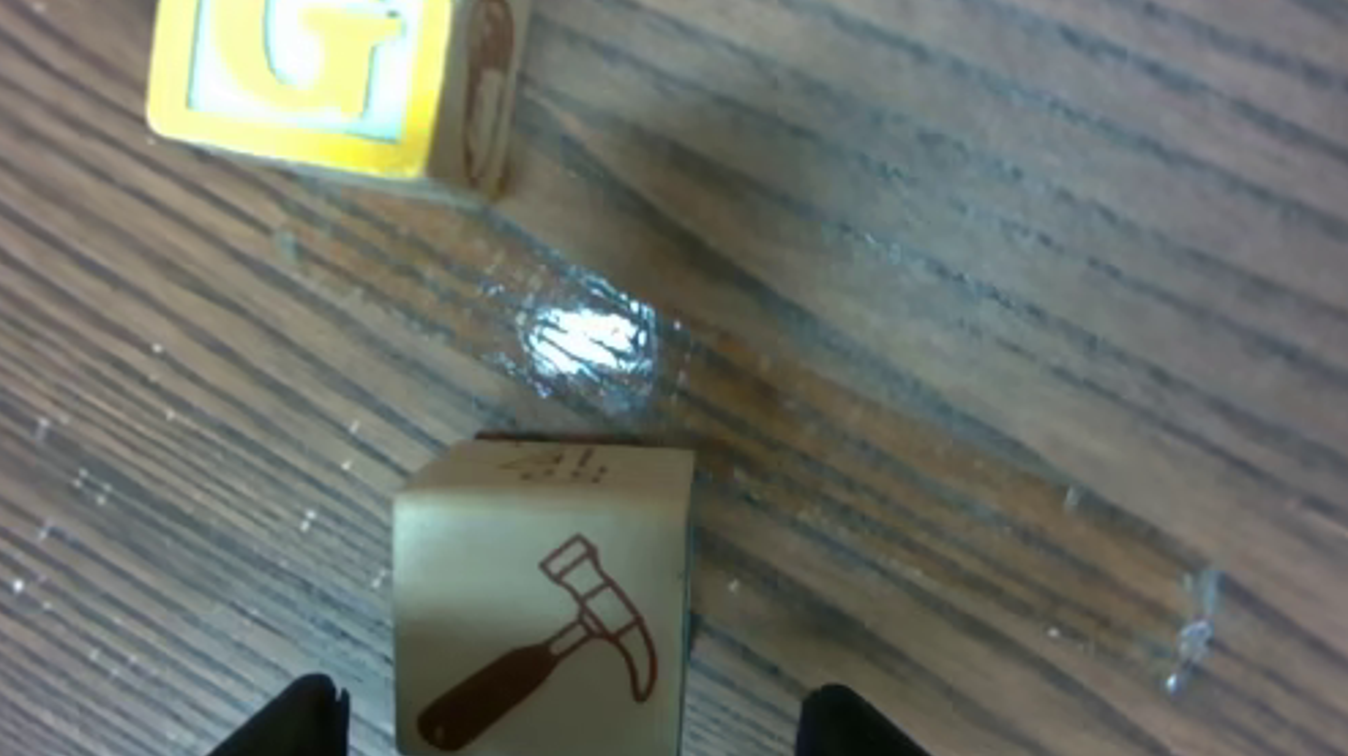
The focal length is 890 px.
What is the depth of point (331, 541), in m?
0.124
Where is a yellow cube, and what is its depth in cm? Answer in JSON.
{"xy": [339, 23], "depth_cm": 8.4}
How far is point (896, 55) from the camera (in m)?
0.107
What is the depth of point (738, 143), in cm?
11.0
